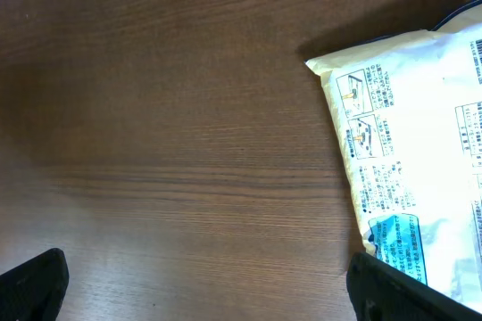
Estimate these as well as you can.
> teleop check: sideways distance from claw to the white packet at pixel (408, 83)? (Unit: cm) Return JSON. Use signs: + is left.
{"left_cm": -14.0}
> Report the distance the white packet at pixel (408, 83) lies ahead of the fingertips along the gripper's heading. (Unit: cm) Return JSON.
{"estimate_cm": 13.3}
